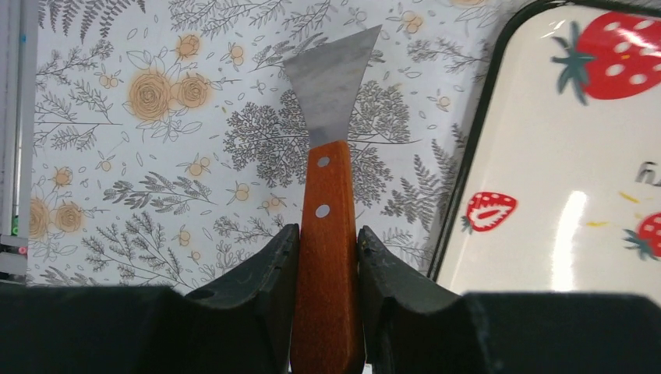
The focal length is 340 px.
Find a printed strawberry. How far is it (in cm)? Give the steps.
Position in the image: (492, 206)
Endpoints: (466, 212), (511, 212)
Size in the image = 511 − 466 = 45 px
Real size ≈ 3.4 cm
Depth = focal length × real size / size in the image = 340 × 3.4 / 45 = 25.7 cm
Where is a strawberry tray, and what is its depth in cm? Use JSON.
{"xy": [552, 229], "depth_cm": 25.0}
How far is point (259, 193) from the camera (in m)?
0.285
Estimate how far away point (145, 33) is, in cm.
29.2
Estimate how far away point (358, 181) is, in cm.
27.2
